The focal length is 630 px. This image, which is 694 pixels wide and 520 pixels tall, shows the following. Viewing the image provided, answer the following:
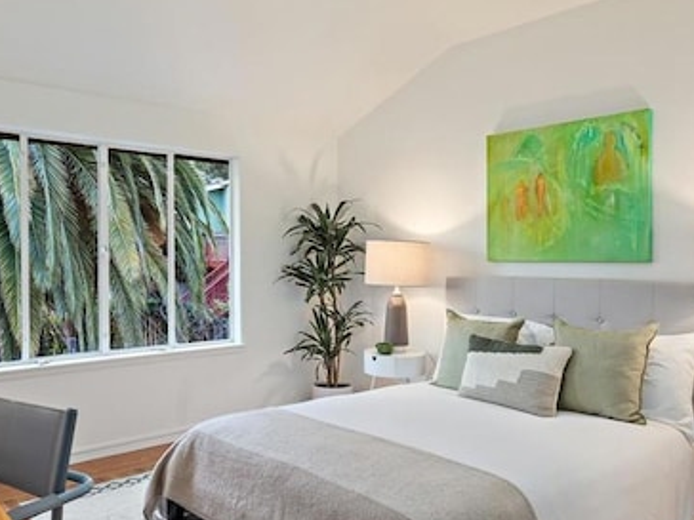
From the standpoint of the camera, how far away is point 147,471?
3514 mm

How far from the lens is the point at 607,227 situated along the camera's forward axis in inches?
140

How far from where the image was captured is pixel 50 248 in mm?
3734

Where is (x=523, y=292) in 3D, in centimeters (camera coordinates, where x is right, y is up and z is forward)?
(103, -20, 381)

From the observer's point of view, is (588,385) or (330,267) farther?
(330,267)

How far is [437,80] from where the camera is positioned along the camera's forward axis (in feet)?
14.5

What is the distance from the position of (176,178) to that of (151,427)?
5.67ft

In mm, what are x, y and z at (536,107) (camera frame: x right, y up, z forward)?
(1119, 908, 3894)

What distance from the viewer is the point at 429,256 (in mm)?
4305

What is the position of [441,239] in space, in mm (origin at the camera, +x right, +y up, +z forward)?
(635, 140, 4394)

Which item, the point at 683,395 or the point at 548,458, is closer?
the point at 548,458

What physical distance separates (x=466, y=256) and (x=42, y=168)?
2.75m

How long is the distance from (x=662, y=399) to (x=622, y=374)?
0.23 m

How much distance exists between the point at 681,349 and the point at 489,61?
2096 mm

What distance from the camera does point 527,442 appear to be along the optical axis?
2.45 meters

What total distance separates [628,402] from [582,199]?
1.24 m

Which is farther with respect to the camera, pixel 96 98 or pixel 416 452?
pixel 96 98

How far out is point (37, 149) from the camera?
370 cm

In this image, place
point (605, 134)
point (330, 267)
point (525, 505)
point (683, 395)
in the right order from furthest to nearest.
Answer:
point (330, 267), point (605, 134), point (683, 395), point (525, 505)

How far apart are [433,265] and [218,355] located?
1.64 meters

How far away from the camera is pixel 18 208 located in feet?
11.8

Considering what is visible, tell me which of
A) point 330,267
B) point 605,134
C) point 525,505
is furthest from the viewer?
point 330,267

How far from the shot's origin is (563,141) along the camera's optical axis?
12.2 ft
